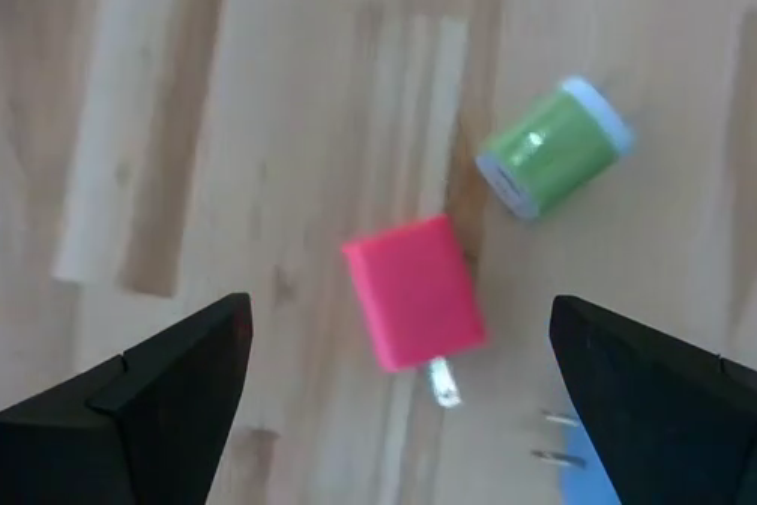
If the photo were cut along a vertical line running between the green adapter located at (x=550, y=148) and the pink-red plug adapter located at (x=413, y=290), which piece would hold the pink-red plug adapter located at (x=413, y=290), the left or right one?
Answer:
left
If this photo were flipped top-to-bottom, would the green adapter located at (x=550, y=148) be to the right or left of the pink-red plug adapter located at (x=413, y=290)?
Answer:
right
